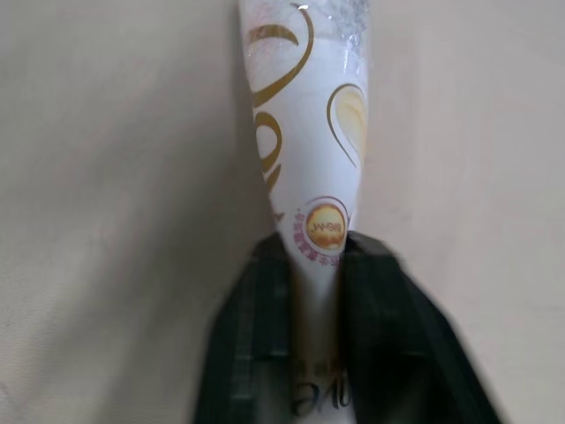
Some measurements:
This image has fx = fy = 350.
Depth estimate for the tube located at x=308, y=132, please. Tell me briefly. 8.3 centimetres, roughly.
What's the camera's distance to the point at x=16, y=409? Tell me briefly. Depth: 8.8 centimetres.
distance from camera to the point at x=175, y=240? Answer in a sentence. The camera is 10.7 centimetres from the point at x=175, y=240.
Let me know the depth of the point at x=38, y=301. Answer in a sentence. That's 9.4 centimetres.
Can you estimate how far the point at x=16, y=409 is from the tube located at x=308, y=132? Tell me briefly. About 10.2 centimetres apart.
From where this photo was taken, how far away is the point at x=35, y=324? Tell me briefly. Around 9.4 centimetres.
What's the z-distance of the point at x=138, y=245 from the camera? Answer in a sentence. I'd say 10.6 centimetres.
